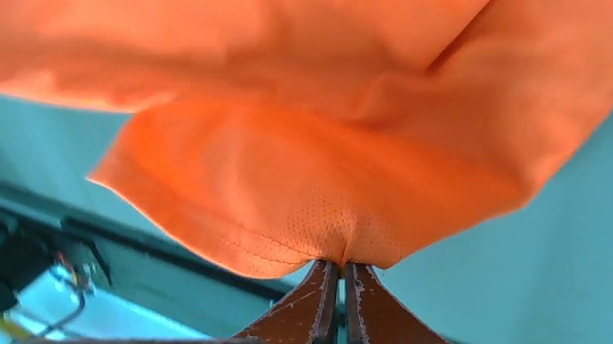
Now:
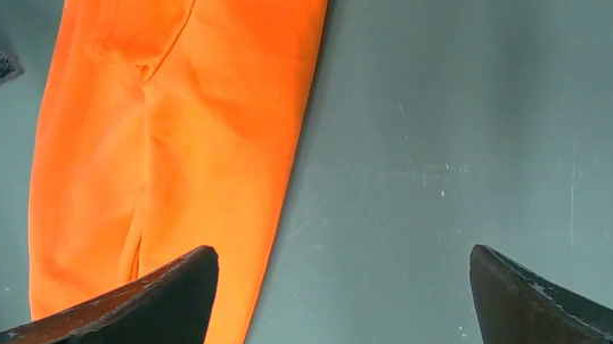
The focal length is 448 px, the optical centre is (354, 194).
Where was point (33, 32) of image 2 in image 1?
out of view
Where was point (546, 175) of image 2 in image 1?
out of view
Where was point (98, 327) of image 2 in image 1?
on the gripper
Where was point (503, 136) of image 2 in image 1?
out of view
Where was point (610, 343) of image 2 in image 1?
on the gripper
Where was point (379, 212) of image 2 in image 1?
out of view
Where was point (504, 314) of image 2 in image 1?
on the gripper
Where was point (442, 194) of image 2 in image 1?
out of view
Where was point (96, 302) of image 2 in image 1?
on the gripper
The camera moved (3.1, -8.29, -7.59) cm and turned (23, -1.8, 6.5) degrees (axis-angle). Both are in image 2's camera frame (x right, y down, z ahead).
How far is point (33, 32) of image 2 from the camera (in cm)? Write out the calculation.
Match in image 1: out of view, so can't triangulate
Depth ≈ 30.2 cm
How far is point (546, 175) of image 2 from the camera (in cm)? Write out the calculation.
Match in image 1: out of view, so can't triangulate
Depth ≈ 21.4 cm
